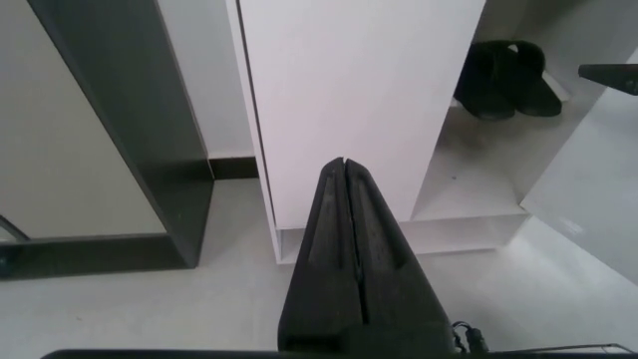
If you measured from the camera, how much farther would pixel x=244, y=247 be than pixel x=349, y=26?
387 mm

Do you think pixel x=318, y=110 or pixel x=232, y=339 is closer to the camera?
pixel x=318, y=110

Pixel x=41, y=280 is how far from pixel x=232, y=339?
441 mm

